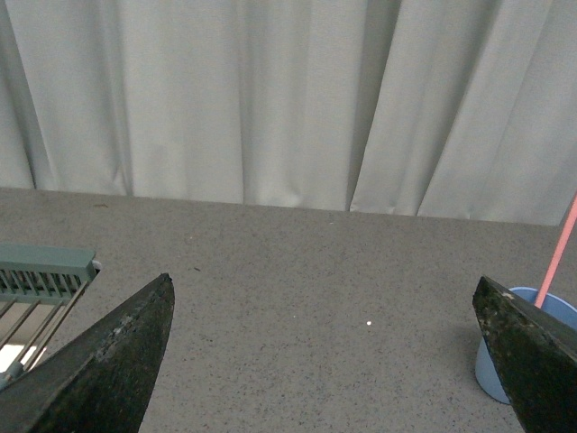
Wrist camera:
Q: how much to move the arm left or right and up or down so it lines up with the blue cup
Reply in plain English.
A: Jog 26.1 cm to the right and 18.2 cm down.
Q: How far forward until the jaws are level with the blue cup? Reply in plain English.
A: Close to 18.2 cm.
